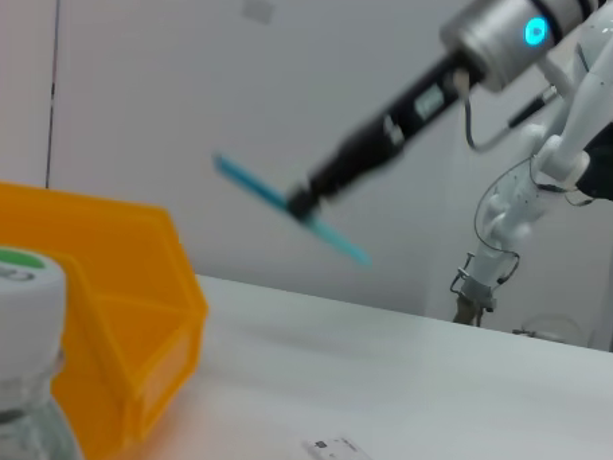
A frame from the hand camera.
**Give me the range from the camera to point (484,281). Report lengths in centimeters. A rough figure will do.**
197 centimeters.

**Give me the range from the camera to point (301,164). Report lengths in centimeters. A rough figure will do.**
80 centimeters.

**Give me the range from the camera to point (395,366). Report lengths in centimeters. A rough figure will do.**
63 centimeters.

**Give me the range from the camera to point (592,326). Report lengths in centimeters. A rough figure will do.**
227 centimeters.

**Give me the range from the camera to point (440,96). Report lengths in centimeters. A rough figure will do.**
56 centimeters.

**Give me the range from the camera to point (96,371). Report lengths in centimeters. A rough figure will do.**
38 centimeters.

